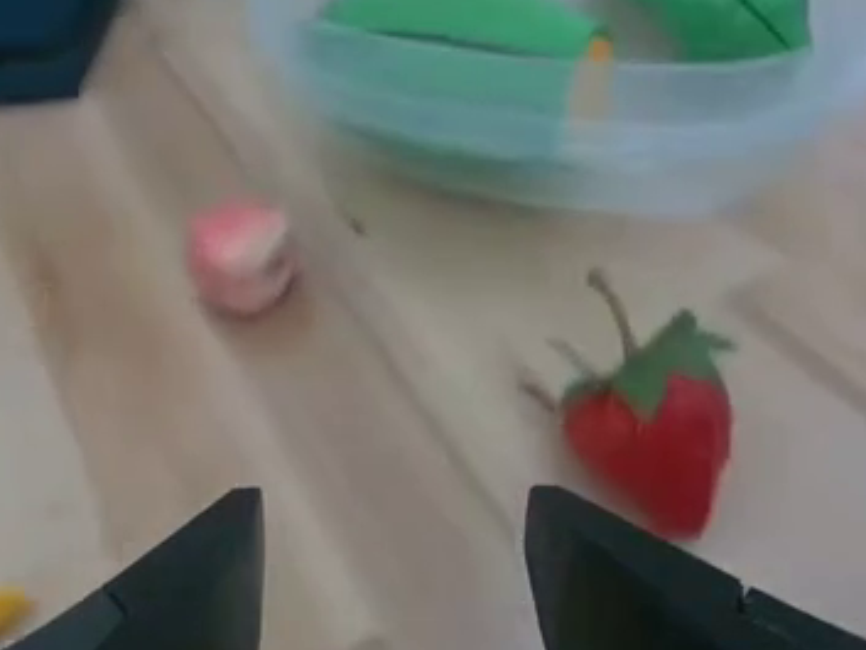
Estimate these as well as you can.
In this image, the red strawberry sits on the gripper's right.
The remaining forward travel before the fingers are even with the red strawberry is 41 mm.
